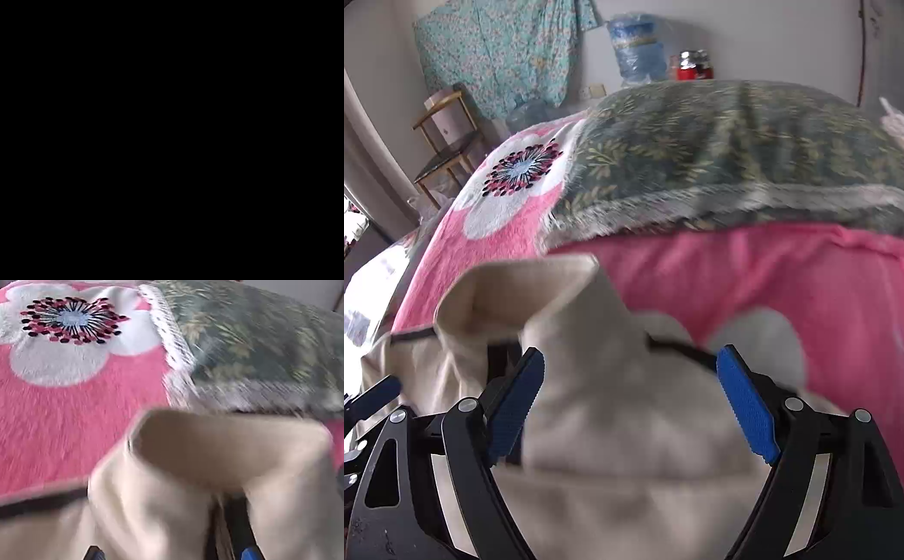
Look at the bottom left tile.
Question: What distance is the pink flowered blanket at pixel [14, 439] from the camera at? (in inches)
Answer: It's about 8.3 inches away.

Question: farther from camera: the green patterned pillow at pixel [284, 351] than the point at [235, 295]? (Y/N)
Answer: N

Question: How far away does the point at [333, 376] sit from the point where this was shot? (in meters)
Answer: 0.365 meters or so.

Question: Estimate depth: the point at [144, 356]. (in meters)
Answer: About 0.327 meters.

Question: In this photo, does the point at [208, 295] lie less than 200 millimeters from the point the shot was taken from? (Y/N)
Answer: N

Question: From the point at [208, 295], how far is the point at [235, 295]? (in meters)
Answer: I get 0.042 meters.

